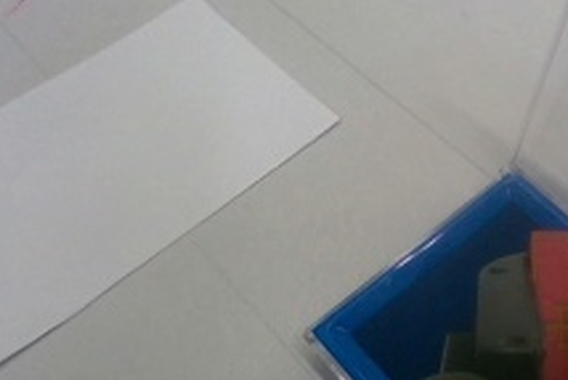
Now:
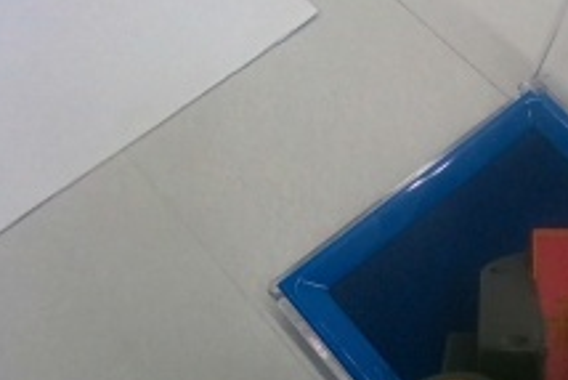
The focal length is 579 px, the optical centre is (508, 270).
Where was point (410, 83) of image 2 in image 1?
[414, 171]
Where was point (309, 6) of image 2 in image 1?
[332, 115]
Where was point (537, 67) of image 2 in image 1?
[514, 154]
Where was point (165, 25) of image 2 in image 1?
[219, 134]
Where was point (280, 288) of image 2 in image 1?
[314, 333]
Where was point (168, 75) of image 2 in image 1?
[221, 173]
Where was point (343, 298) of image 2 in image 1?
[364, 341]
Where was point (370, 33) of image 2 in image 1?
[381, 133]
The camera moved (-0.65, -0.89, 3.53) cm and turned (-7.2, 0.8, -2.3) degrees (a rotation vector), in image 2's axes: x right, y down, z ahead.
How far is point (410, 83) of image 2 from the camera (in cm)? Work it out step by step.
Match in image 1: (414, 171)
Lens distortion: small
Corrected for the turn = (414, 171) rotated by (7.2, -0.8, 2.3) degrees = (408, 90)
Parallax in y = 90 - 83 = 7 px, too small to triangulate
Depth by eye ≈ 17.1 cm
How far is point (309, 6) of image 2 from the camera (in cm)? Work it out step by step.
Match in image 1: (332, 115)
Lens distortion: small
Corrected for the turn = (332, 115) rotated by (7.2, -0.8, 2.3) degrees = (323, 25)
Parallax in y = 25 - 6 = 19 px
Pixels from centre = 25 - 270 = -245 px
Depth = (focal length * move down - pixels from centre * move ahead) / parallax = (579 * (-0.89) - (-245) * 3.53) / 19 = (-515.31 - (-864.85)) / 19 = 349.54 / 19 = 18.4 cm
